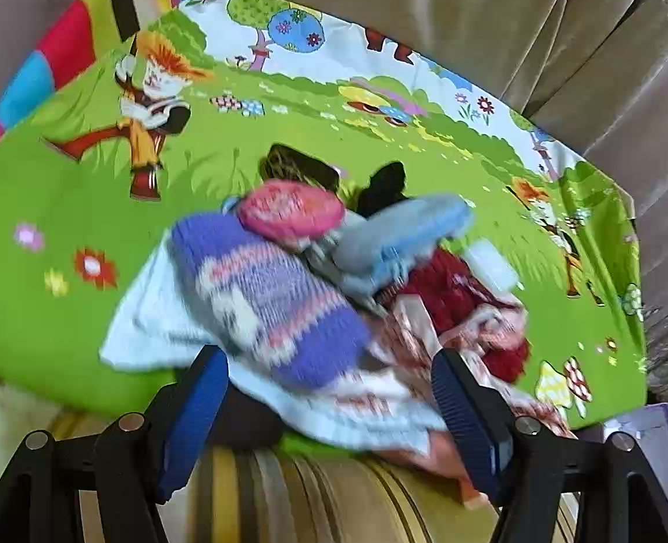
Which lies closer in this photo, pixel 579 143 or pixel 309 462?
pixel 309 462

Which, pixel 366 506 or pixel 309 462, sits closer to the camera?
pixel 366 506

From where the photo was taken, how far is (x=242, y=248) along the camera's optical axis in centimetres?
20.1

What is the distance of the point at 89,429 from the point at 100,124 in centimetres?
25.4

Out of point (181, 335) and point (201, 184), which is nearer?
point (181, 335)

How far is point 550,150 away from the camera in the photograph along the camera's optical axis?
0.648m

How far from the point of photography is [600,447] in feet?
0.208

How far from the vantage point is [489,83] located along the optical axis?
603 mm

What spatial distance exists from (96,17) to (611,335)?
73.8cm

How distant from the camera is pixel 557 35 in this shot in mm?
462

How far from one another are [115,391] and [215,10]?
573mm

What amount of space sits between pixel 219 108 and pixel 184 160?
102mm

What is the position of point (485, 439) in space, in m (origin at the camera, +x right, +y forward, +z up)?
(0.035, 0.071, -0.039)

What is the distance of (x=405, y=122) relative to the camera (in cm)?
49.7

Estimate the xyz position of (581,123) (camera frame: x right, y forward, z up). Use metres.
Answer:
(0.548, 0.603, 0.319)

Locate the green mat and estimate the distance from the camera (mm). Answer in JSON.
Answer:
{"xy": [43, 308], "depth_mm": 156}

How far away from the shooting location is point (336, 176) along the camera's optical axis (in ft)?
1.002

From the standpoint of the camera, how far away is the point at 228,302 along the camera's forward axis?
17.9 cm
